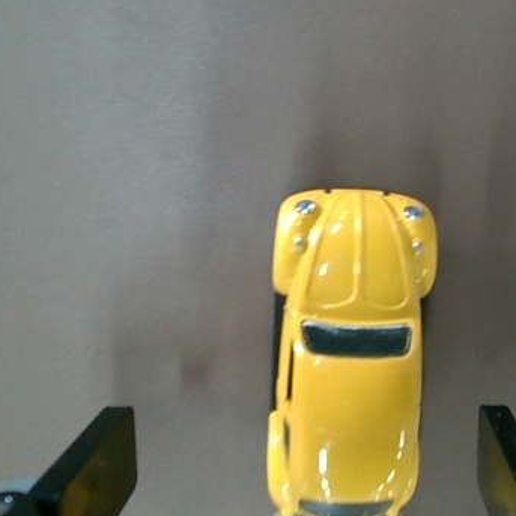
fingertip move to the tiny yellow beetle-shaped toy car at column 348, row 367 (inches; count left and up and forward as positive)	(-0.4, +0.7, -0.4)
